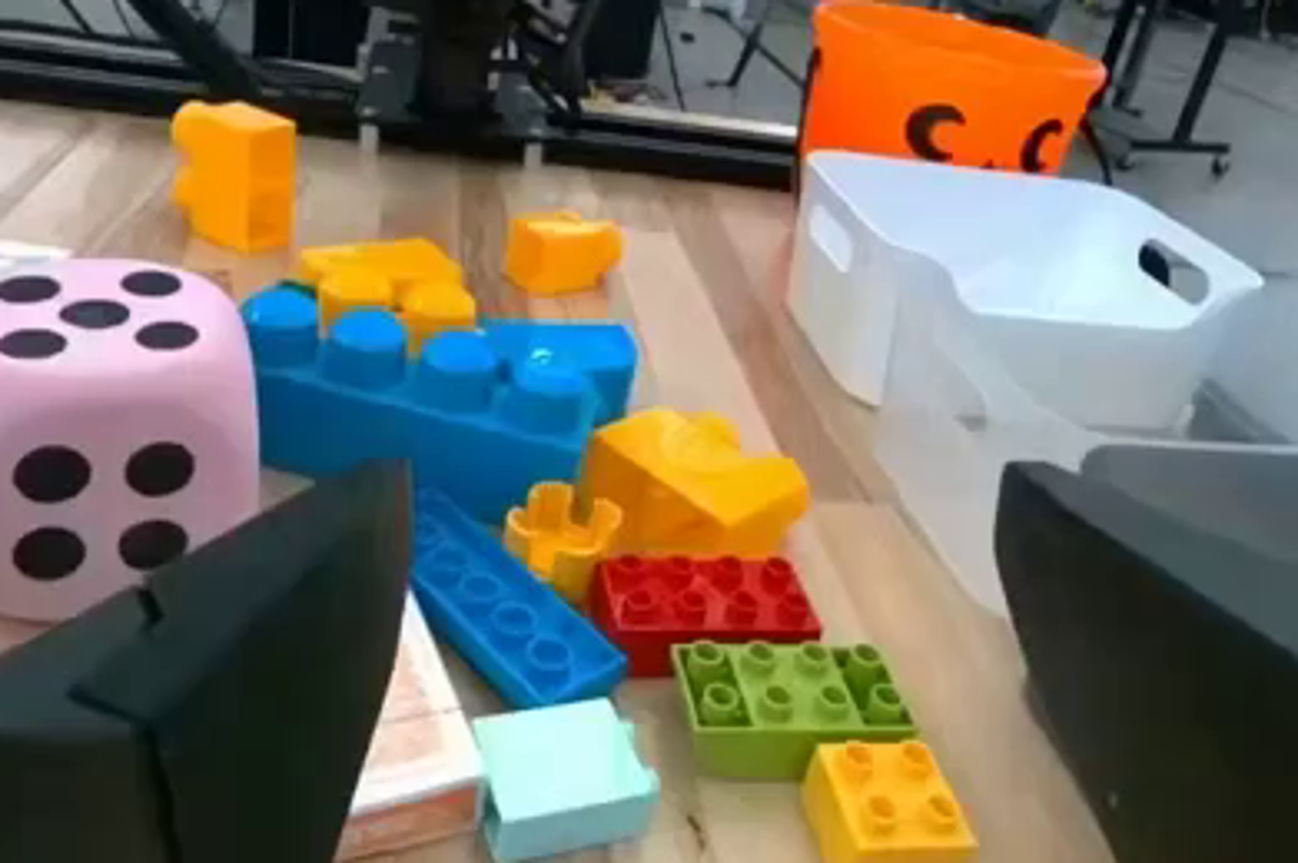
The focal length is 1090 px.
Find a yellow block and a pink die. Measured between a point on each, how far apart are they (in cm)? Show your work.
Yellow block: pixel (878, 798), depth ~ 26.4 cm
Pink die: pixel (94, 439), depth ~ 27.4 cm
Offset across the image ~ 21.5 cm
Depth offset = 27.4 - 26.4 = 1.0 cm
Distance = sqrt(offset across the image**2 + depth offset**2) = sqrt(21.5**2 + 1.0**2) = 21.5 cm
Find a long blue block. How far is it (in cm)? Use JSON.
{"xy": [546, 658], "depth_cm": 30.4}
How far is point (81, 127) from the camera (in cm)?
64.8
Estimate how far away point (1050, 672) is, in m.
0.096
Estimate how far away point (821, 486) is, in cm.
43.1
